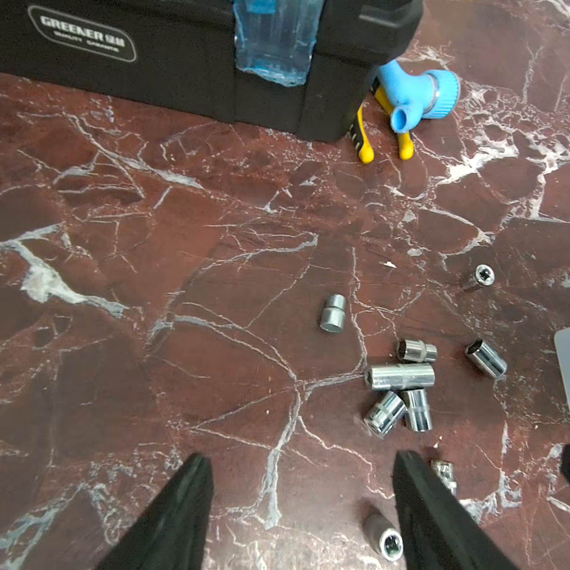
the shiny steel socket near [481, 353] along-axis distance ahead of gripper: 13.1 centimetres.
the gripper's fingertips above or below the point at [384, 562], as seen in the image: Above.
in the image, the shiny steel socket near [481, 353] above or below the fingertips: Above.
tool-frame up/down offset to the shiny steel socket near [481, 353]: Down: 6.5 centimetres.
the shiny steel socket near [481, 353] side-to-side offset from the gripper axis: Right: 13.7 centimetres.
